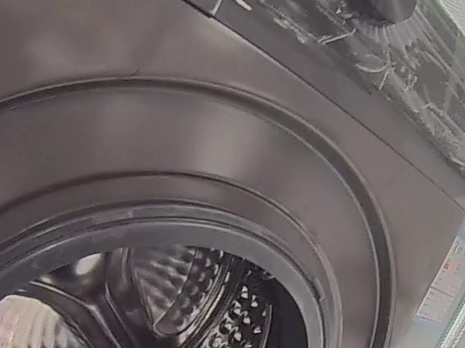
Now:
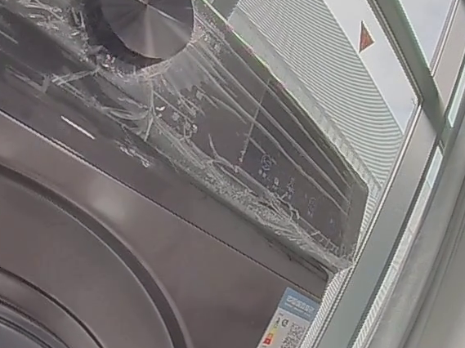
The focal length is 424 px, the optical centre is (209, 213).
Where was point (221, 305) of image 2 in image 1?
[418, 231]
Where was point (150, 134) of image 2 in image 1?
[384, 84]
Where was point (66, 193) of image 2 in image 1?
[323, 134]
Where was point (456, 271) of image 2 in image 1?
out of view
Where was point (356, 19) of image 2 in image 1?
out of view
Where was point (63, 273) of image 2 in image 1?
[311, 202]
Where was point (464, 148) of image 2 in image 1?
out of view
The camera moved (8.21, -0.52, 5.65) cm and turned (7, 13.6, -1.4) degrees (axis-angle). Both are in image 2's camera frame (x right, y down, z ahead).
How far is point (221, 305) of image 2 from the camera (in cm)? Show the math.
Same point in image 1: (418, 231)
Lens distortion: too large to triangulate
Estimated depth ≈ 30.2 cm
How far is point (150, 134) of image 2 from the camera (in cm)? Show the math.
Same point in image 1: (384, 84)
Lens distortion: too large to triangulate
Estimated depth ≈ 22.8 cm
